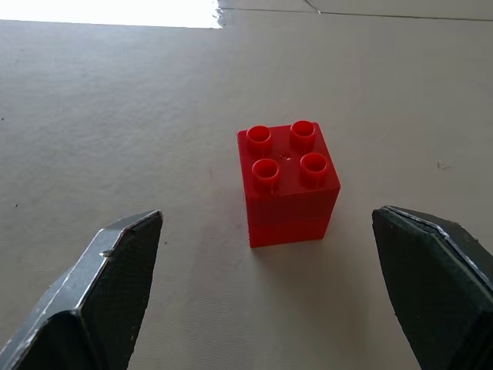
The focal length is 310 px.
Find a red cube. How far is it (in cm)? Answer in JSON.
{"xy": [291, 185], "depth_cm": 10.4}
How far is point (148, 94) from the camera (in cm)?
18.4
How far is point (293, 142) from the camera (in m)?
0.112
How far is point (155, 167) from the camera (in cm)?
15.3
